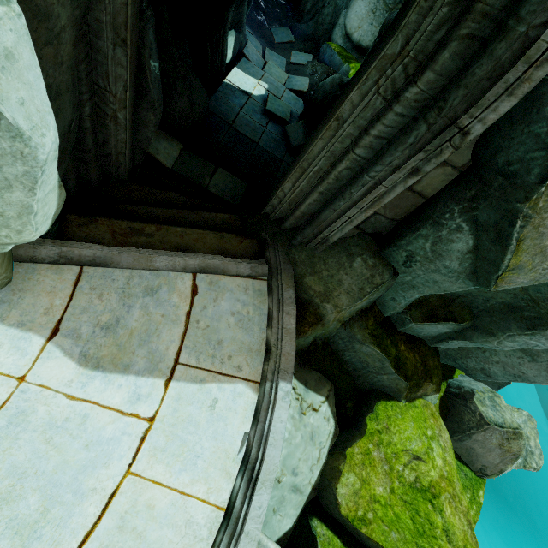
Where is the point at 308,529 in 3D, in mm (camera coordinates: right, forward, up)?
(563, 4445, -4147)

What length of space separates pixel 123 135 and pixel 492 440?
926 cm

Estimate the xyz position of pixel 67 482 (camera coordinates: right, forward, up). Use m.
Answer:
(-2.11, 2.79, -2.13)

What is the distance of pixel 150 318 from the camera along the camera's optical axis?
12.2 feet

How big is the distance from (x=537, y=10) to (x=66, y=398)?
5325 mm

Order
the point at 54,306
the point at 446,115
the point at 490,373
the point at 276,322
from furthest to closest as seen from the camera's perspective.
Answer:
the point at 490,373
the point at 276,322
the point at 54,306
the point at 446,115

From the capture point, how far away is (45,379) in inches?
118

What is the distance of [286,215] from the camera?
4.84 m

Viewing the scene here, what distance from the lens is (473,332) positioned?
4883 millimetres

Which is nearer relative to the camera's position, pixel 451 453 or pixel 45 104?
pixel 45 104

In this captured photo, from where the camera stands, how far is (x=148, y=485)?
3068mm

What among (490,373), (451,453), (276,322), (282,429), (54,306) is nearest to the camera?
(54,306)

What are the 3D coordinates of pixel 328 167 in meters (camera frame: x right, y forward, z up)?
(0.77, 3.86, 1.50)

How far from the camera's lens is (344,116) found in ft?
10.9

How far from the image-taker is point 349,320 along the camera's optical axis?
5.14 metres

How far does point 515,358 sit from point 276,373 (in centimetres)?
531

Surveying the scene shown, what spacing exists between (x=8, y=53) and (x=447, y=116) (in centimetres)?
324

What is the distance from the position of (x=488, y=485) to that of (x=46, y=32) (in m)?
24.6

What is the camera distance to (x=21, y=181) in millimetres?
1738

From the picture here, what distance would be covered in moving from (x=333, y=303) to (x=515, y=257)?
2.49 meters

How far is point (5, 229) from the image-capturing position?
6.90 ft

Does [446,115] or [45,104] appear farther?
[446,115]

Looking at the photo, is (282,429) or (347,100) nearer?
(347,100)
